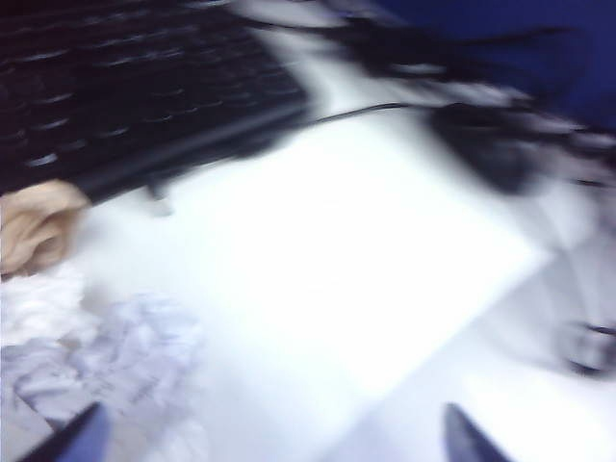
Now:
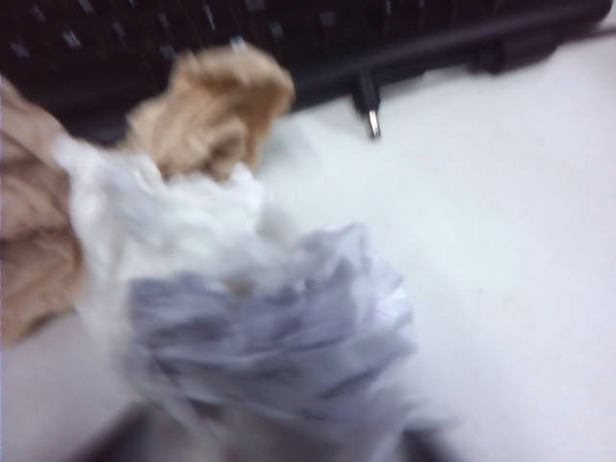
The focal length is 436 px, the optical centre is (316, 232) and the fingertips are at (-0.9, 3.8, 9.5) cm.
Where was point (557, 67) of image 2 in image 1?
[292, 148]
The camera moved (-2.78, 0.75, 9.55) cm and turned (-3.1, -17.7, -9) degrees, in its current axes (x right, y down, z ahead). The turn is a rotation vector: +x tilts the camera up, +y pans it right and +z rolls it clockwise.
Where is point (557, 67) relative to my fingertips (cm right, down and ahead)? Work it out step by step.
Same point in image 1: (292, 148)
Lens distortion: small
Corrected for the turn = (292, 148) rotated by (3.1, 17.7, 9) degrees = (446, 128)
Parallax in x = 446 - 557 = -111 px
Pixels from centre = 446 - 316 = 130 px
Depth = (focal length × move right - pixels from centre × move ahead) / parallax = (436 × (-2.78) - 130 × 9.55) / (-111) = (-1212.08 - 1241.5) / (-111) = -2453.58 / (-111) = 22.1 cm
Right of the camera = (x - centre x) × depth / focal length = (557 - 316) × 22.1 / 436 = 12.2 cm
Down from the camera = (y - centre y) × depth / focal length = (67 - 232) × 22.1 / 436 = -8.4 cm
Offset = (right, down, depth) - fingertips = (12.2, -8.4, 22.1) - (-0.9, 3.8, 9.5) = (13.1, -12.2, 12.6) cm
Between the fingers? no
